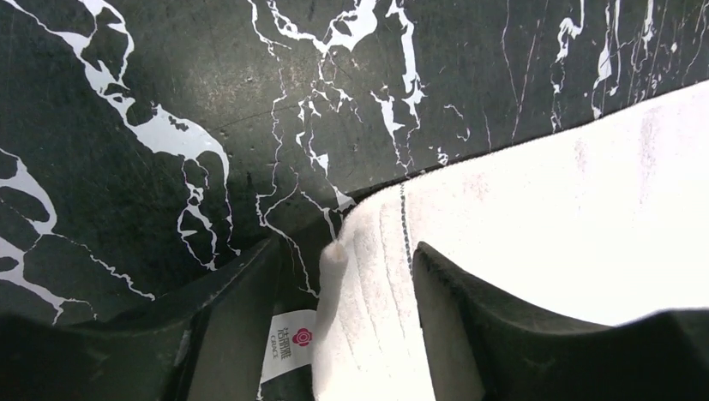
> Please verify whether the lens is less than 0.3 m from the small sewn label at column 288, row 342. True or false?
true
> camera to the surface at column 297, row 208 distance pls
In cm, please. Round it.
15
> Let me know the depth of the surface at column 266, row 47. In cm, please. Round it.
13
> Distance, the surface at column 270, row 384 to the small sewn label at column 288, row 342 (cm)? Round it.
2
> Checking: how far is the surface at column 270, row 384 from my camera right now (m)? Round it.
0.16
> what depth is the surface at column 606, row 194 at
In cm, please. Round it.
25
